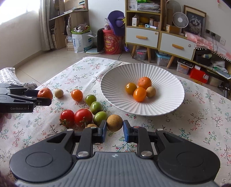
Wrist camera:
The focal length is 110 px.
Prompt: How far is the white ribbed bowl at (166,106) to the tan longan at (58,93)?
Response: 27.9 centimeters

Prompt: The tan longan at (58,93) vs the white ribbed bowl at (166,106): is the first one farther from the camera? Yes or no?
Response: Yes

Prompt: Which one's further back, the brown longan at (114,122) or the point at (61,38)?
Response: The point at (61,38)

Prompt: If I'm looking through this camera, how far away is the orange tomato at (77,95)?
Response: 26.2 centimeters

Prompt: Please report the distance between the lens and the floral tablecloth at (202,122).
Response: 20.2 centimeters

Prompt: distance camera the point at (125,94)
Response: 26.8 centimeters

